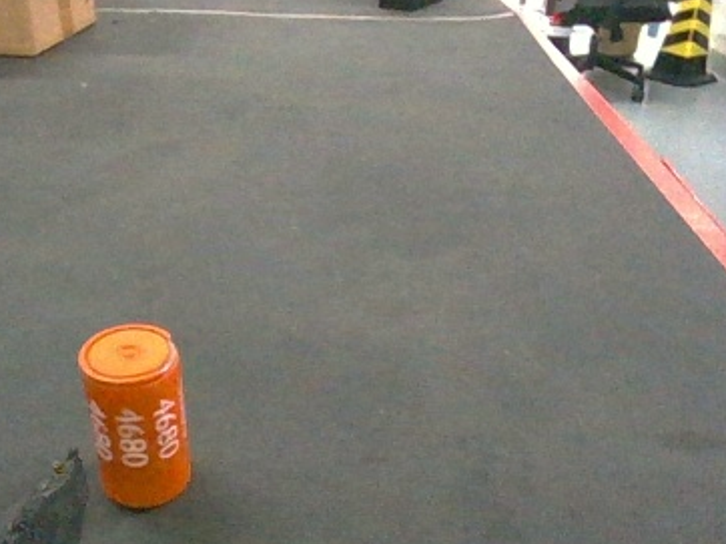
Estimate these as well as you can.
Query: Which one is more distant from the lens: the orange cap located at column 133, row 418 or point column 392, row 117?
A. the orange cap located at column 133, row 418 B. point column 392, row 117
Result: B
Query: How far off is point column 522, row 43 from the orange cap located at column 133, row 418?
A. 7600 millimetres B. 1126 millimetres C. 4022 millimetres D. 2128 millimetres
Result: B
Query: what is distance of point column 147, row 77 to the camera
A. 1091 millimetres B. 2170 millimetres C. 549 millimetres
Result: A
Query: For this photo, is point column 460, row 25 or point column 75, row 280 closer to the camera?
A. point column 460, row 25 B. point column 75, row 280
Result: B
